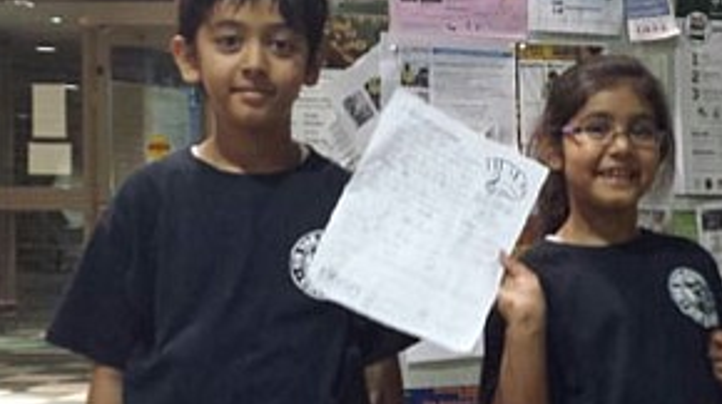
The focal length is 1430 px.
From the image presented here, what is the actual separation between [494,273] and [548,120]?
29 cm

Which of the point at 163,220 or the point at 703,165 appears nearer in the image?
the point at 163,220

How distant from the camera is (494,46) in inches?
85.6

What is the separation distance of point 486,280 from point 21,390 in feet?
24.3

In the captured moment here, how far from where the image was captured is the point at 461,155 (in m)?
1.65

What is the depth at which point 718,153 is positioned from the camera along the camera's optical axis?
233cm

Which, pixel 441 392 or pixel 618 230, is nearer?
pixel 618 230

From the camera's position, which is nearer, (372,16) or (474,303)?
(474,303)

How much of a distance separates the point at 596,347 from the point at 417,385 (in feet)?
1.78

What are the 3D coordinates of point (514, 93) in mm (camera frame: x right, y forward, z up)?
(234, 2187, 166)

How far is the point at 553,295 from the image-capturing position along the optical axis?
1677mm

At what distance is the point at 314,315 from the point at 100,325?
0.23 meters

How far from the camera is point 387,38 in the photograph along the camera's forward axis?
6.94 ft

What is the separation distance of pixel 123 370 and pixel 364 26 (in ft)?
2.40

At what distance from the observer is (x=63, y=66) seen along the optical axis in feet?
35.9

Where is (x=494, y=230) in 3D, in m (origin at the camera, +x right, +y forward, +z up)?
(0.15, 1.61, -0.03)

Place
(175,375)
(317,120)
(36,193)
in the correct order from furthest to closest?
(36,193)
(317,120)
(175,375)

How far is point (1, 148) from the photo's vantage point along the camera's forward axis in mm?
11181

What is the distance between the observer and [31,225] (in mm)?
11489

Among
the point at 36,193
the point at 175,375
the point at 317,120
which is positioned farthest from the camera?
the point at 36,193

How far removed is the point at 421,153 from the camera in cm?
164

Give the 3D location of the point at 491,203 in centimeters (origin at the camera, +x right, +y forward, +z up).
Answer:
(15, 163, 0)

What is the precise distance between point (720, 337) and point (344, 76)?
69cm
